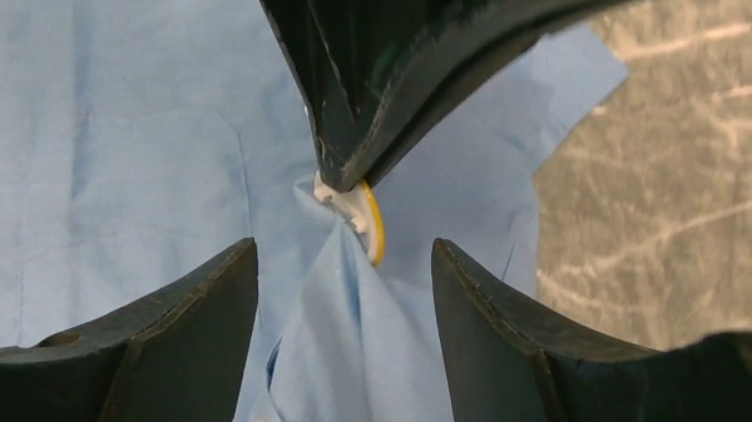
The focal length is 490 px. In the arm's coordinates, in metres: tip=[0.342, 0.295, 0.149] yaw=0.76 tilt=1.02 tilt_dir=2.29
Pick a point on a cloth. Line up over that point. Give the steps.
Cloth: at (129, 129)
Spot straight below the gripper: (341, 251)
Gap right in the image ≈ -0.121 m
Gap up in the image ≈ 0.072 m
Image right, in the arm's axes = (cos(yaw), sin(yaw)) = (cos(0.76), sin(0.76)) = (0.725, 0.689)
Image up, in the arm's axes = (-sin(yaw), cos(yaw)) = (-0.689, 0.725)
Move = gap right × image right + gap up × image up = -0.121 × (0.725, 0.689) + 0.072 × (-0.689, 0.725) = (-0.137, -0.031) m
Target = tip + move = (0.342, 0.295) + (-0.137, -0.031) = (0.205, 0.264) m
Distance to move = √((-0.137)² + (-0.031)²) = 0.140 m
Lined up before moving (within 0.02 m)? 0.140 ≥ 0.02, so no
